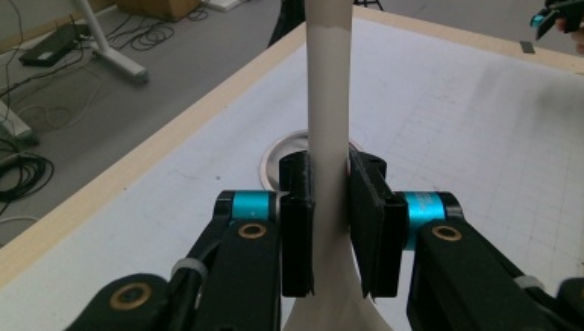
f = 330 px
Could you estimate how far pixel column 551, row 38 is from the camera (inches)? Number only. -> 70
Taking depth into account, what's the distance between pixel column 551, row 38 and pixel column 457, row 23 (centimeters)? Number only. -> 50
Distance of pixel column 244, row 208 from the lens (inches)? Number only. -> 3
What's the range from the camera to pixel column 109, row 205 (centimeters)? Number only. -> 42
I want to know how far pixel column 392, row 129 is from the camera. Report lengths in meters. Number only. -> 0.50
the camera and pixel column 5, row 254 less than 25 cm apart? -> no
